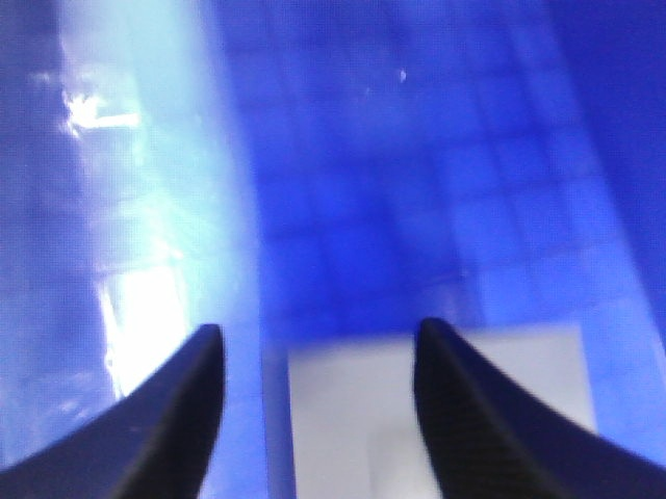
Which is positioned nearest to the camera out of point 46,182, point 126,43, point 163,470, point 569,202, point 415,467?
point 163,470

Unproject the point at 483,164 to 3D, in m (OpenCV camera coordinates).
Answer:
(0.087, -0.033, 0.278)

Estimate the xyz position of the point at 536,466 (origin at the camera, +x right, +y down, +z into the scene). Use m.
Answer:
(0.026, 0.029, 0.062)

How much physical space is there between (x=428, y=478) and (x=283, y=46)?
212 millimetres

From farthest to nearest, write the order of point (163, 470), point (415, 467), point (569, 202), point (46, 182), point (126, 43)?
1. point (569, 202)
2. point (126, 43)
3. point (46, 182)
4. point (415, 467)
5. point (163, 470)

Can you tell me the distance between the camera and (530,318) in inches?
10.39

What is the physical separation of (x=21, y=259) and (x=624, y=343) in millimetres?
291

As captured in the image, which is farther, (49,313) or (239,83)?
(239,83)

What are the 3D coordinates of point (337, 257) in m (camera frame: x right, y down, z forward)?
(0.008, 0.015, 0.250)

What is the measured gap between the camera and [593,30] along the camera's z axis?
0.26 meters

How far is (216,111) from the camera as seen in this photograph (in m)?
0.25

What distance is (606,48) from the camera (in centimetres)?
25.4

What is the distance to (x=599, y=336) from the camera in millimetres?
269

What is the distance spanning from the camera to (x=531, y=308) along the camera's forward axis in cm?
26.5

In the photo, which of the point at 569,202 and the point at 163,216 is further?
the point at 569,202

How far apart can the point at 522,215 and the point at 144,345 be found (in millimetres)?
200

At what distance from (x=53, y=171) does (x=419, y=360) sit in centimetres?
19.0

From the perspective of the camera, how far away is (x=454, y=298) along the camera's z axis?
0.26 meters

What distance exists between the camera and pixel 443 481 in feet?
0.32

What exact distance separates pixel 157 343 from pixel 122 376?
19mm

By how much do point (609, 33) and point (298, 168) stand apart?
16.5 cm

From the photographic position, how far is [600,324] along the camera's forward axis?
0.27m

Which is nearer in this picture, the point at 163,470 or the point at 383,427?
the point at 163,470
